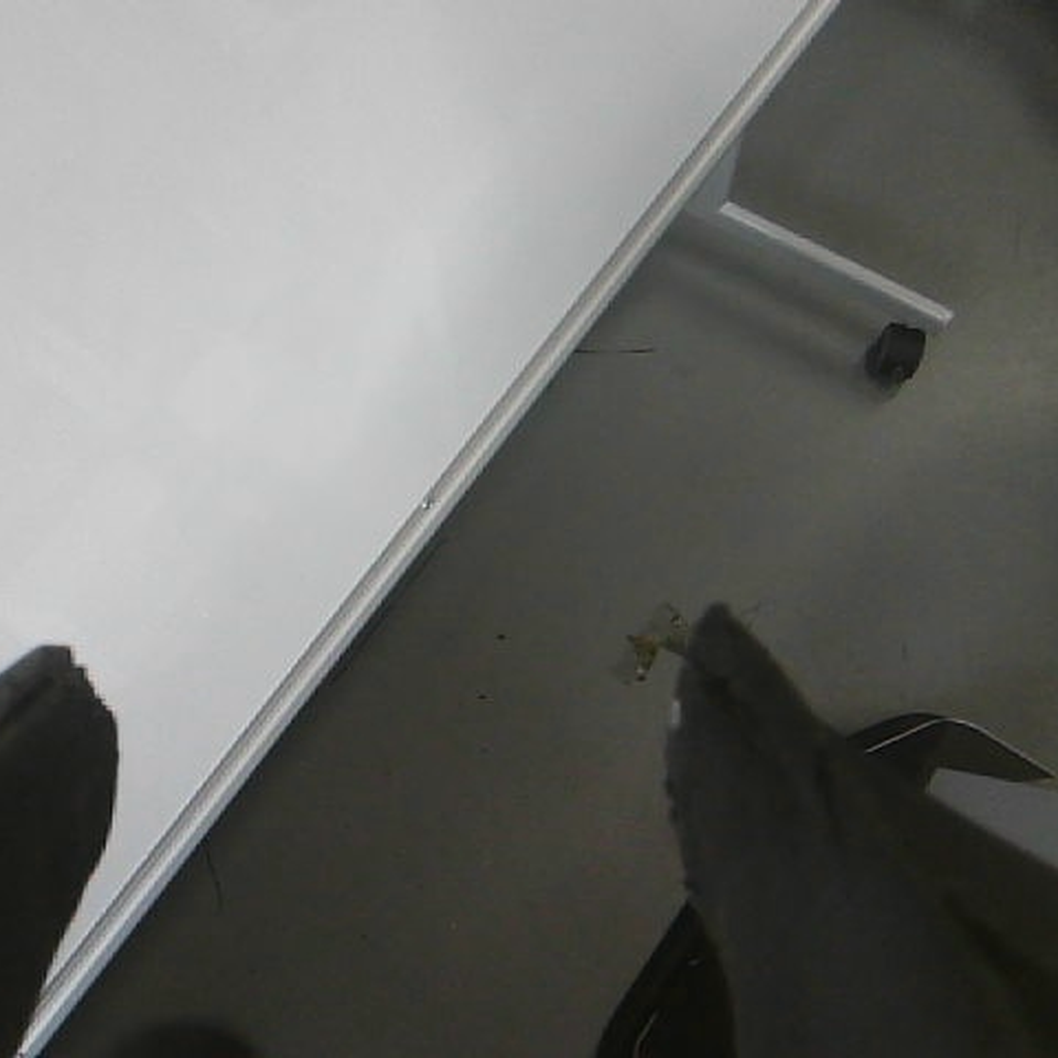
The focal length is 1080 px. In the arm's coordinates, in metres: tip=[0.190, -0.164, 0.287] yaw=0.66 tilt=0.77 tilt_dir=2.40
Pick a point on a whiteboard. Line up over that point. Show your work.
Whiteboard: pixel (106, 320)
Going straight down, the gripper lands at: (516, 925)
Gap right in the image ≈ -0.122 m
Gap up in the image ≈ 0.178 m
Image right, in the arm's axes = (cos(yaw), sin(yaw)) = (cos(0.66), sin(0.66)) = (0.790, 0.613)
Image up, in the arm's axes = (-sin(yaw), cos(yaw)) = (-0.613, 0.790)
Move = gap right * image right + gap up * image up = -0.122 * (0.790, 0.613) + 0.178 * (-0.613, 0.790) = (-0.205, 0.066) m
Goal = tip + move = (0.190, -0.164) + (-0.205, 0.066) = (-0.015, -0.098) m
Length of the move = sqrt((-0.205)^2 + 0.066^2) = 0.215 m
Already lined up (within 0.02 m)? 0.215 >= 0.02, so no
